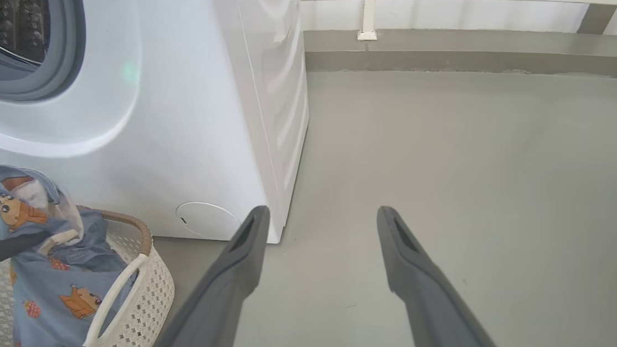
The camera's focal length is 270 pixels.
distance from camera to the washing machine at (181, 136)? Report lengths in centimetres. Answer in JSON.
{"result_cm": 30.9}
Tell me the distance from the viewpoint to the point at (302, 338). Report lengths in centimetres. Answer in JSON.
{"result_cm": 37.6}
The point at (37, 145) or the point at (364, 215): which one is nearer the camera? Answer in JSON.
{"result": "point at (37, 145)"}
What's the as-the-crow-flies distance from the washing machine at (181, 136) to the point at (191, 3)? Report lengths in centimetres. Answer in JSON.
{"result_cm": 14.5}
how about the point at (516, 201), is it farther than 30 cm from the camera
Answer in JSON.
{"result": true}
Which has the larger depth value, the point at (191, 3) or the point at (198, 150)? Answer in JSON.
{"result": "point at (198, 150)"}
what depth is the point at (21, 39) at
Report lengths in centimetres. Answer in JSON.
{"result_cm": 29.3}
